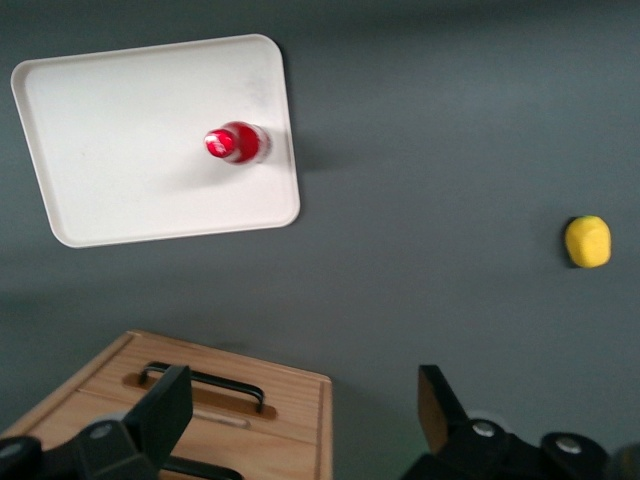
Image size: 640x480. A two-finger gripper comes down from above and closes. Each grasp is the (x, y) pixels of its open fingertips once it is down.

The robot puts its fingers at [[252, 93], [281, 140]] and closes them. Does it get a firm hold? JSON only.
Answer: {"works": false, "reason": "misses"}

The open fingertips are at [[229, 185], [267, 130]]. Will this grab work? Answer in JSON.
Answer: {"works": false, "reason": "slips"}

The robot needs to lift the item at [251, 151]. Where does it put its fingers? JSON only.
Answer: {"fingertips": [[233, 119], [234, 170]]}

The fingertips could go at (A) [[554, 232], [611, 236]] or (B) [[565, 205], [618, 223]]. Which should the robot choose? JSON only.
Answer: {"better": "A", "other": "slips"}

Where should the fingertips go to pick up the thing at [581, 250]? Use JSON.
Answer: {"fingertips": [[559, 259], [608, 221]]}

